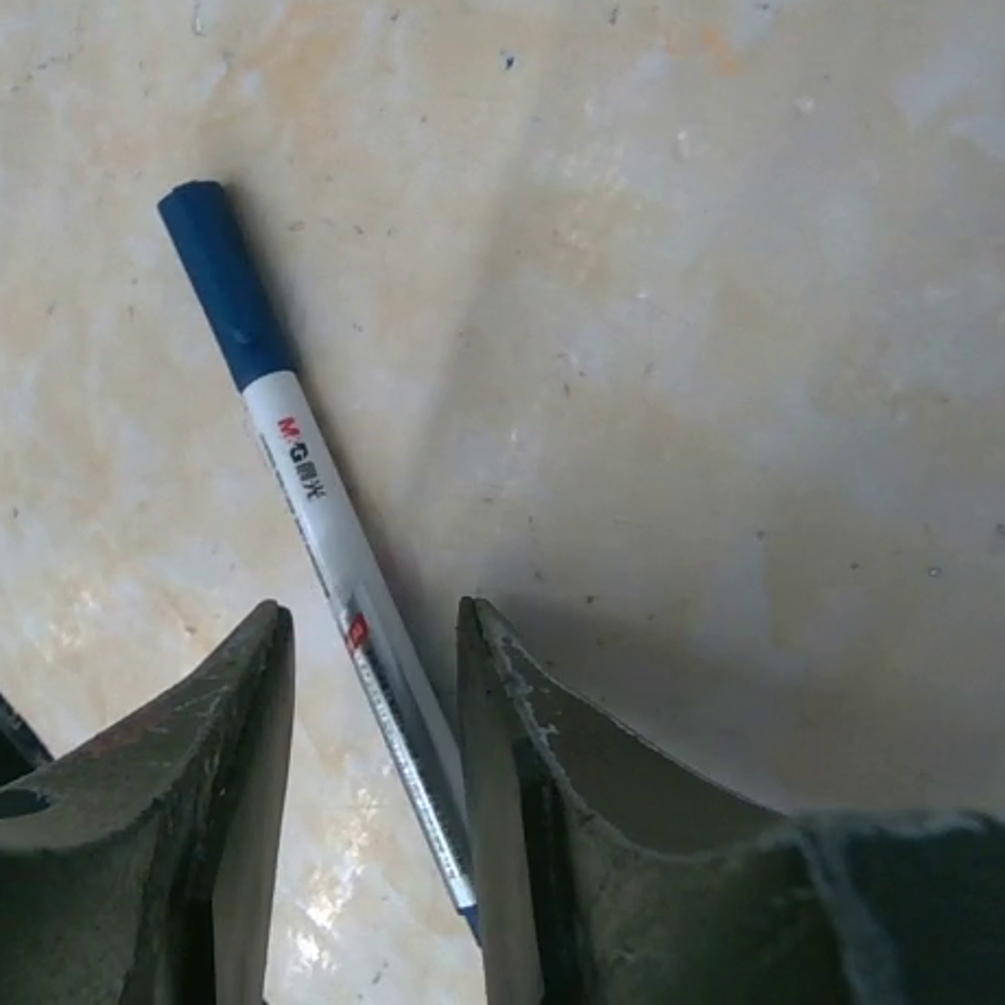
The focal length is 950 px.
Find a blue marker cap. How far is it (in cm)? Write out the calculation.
Location: (195, 208)
Opposite edges: (185, 184), (264, 374)
Size in pixels = √((264 - 185)² + (374 - 184)²) = 206 px
True size ≈ 3.8 cm
Depth = focal length × true size / size in pixels = 950 × 3.8 / 206 = 17.5 cm
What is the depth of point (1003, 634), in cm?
10.6
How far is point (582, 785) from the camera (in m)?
0.079
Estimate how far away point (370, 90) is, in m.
0.154
